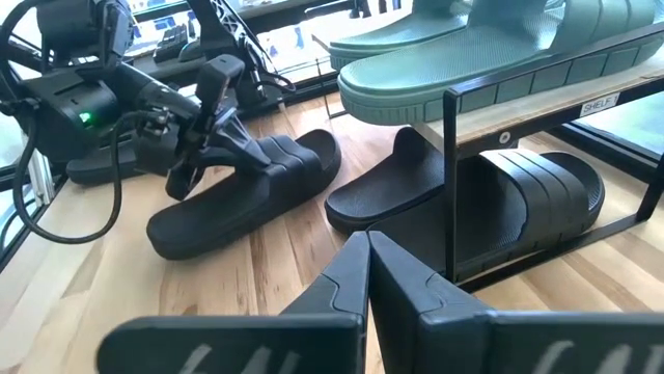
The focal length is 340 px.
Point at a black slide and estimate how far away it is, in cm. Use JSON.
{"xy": [197, 226], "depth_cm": 36.9}
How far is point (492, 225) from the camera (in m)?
0.303
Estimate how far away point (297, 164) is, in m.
0.406
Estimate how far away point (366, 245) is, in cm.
9.1
